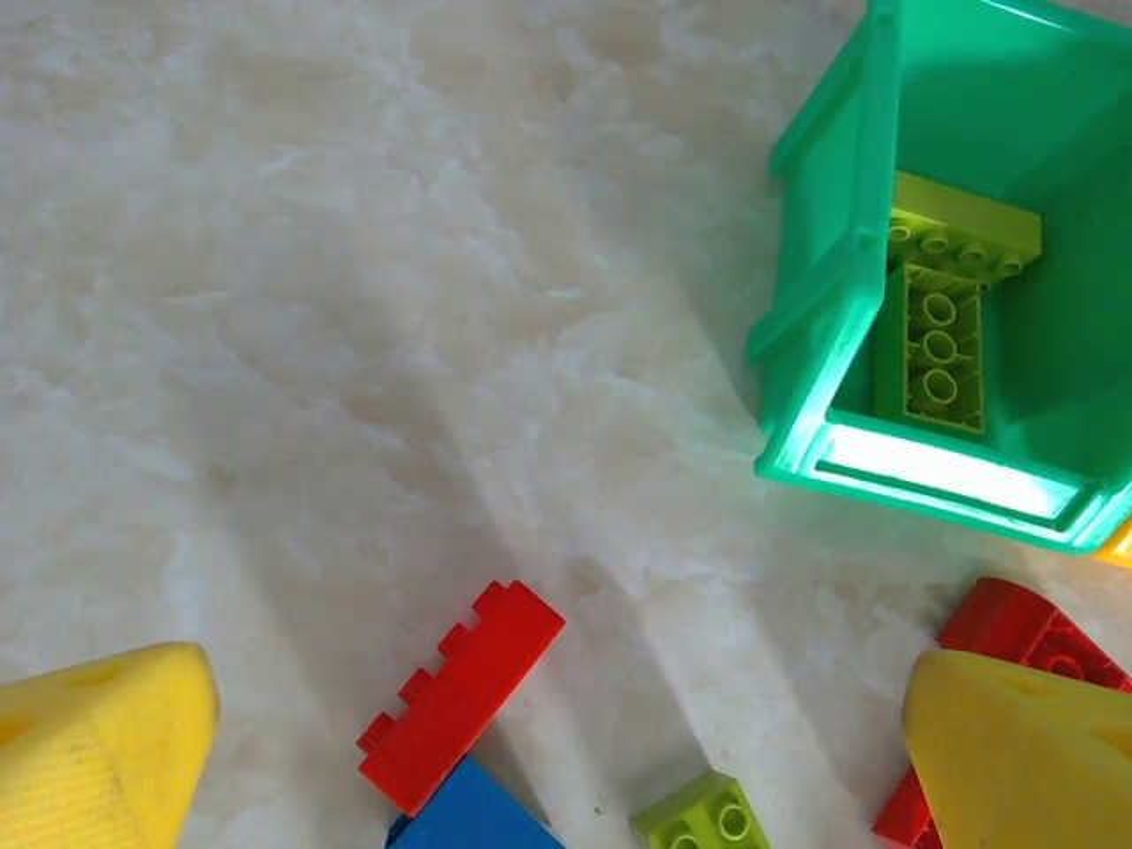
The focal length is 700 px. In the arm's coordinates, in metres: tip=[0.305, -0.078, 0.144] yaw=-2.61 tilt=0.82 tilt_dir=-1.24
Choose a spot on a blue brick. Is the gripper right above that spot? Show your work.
Blue brick: at (469, 814)
Going straight down, the gripper lands at: (480, 682)
Error right in the picture ≈ -0.001 m
Error up in the picture ≈ -0.032 m
Picture right, in the arm's axes = (cos(yaw), sin(yaw)) = (cos(-2.61), sin(-2.61)) = (-0.862, -0.507)
Picture up, in the arm's axes = (-sin(yaw), cos(yaw)) = (0.507, -0.862)
Move = error right · picture right + error up · picture up = -0.001 · (-0.862, -0.507) + (-0.032) · (0.507, -0.862) = (-0.015, 0.028) m
New position = tip + move = (0.305, -0.078) + (-0.015, 0.028) = (0.290, -0.050) m
Distance to move = √((-0.015)² + 0.028²) = 0.032 m
Lined up (within 0.02 m)? 0.032 ≥ 0.02, so no
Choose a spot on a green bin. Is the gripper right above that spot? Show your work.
Green bin: at (993, 98)
Going straight down, the gripper lands at: (480, 682)
Error right in the picture ≈ 0.186 m
Error up in the picture ≈ 0.214 m
Picture right, in the arm's axes = (cos(yaw), sin(yaw)) = (cos(-2.61), sin(-2.61)) = (-0.862, -0.507)
Picture up, in the arm's axes = (-sin(yaw), cos(yaw)) = (0.507, -0.862)
Move = error right · picture right + error up · picture up = 0.186 · (-0.862, -0.507) + 0.214 · (0.507, -0.862) = (-0.052, -0.279) m
New position = tip + move = (0.305, -0.078) + (-0.052, -0.279) = (0.253, -0.357) m
Distance to move = √((-0.052)² + (-0.279)²) = 0.284 m
Lined up (within 0.02 m)? 0.284 ≥ 0.02, so no
